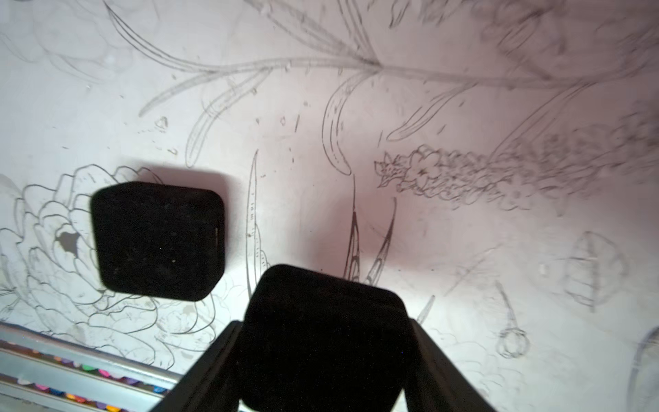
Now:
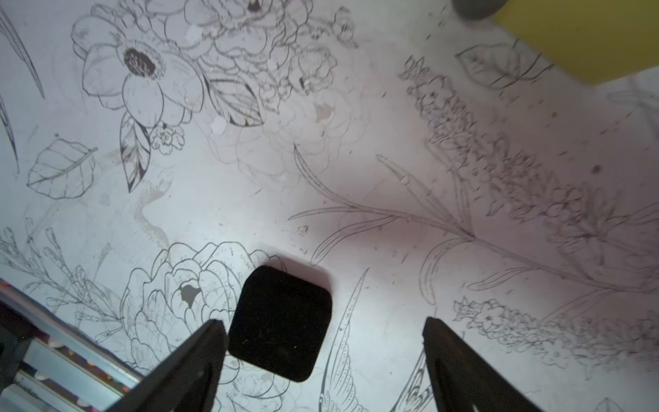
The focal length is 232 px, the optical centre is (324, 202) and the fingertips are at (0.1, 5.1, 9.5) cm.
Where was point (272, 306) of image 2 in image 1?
[129, 220]
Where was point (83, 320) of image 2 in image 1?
out of view
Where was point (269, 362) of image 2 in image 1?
[153, 286]
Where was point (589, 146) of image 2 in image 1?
out of view
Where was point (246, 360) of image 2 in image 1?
[132, 293]
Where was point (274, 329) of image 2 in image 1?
[141, 247]
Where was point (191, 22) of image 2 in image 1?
out of view
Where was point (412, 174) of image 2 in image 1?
out of view
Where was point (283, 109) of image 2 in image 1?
out of view
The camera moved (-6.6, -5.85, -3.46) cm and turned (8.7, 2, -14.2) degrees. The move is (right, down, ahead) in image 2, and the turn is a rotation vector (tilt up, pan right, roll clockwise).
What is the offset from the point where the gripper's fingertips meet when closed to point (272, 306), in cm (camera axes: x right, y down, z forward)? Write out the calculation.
In image 1: (129, 220)
Lens distortion: small
With the camera's turn undone = (129, 220) rotated by (-8.7, -2, 14.2) degrees = (110, 205)
Parallax in x = 110 - 272 = -162 px
Pixels from centre = 110 - 324 = -214 px
Depth = (focal length · move right - pixels from centre · move ahead) / parallax = (232 · (-6.6) - (-214) · (-3.46)) / (-162) = (-1531.2 - 740.44) / (-162) = -2271.64 / (-162) = 14.0 cm
Right of the camera ≈ -3.2 cm
Down from the camera ≈ 5.9 cm
From the fingertips = (right, down, depth) - fingertips = (-3.2, 5.9, 14.0) - (0.1, 5.1, 9.5) = (-3.3, 0.8, 4.5) cm
Is that point where the fingertips would close? no
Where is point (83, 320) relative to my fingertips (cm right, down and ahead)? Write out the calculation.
In image 1: out of view, so can't triangulate
Estimated depth ≈ 17.4 cm
Right of the camera ≈ -18.1 cm
Down from the camera ≈ 8.4 cm
From the fingertips = (right, down, depth) - fingertips = (-18.1, 8.4, 17.4) - (0.1, 5.1, 9.5) = (-18.2, 3.3, 7.9) cm
Is that point where the fingertips would close? no
